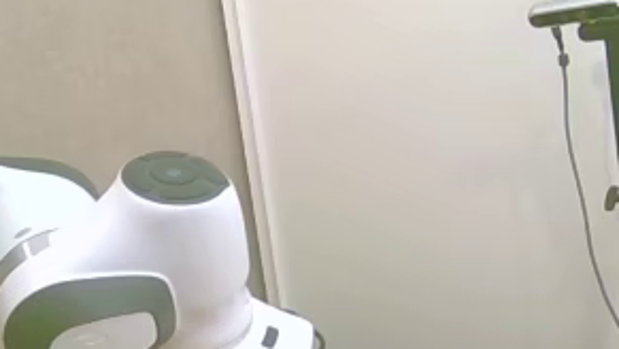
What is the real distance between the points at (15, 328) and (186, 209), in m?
0.129
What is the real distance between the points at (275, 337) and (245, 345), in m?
0.026
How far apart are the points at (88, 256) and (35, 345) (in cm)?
6.4
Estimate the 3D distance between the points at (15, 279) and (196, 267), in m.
0.114
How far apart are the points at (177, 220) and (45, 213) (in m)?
0.102
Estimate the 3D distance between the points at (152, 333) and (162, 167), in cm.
10.9
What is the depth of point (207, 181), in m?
0.544
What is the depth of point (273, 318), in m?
0.651
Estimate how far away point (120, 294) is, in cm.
52.7
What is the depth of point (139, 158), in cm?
56.0
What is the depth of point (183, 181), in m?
0.539
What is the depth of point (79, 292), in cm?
51.8
